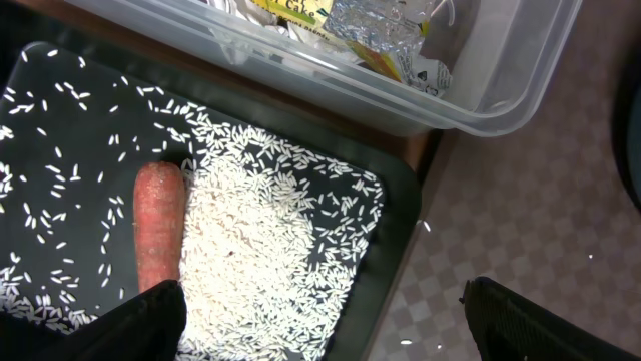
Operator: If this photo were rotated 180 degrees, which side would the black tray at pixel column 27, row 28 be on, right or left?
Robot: right
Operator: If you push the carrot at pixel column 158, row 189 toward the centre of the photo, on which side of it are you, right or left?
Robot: left
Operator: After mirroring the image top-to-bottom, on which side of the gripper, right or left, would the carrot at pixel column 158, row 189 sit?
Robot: left
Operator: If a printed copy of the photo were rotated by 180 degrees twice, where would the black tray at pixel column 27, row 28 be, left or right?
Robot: left
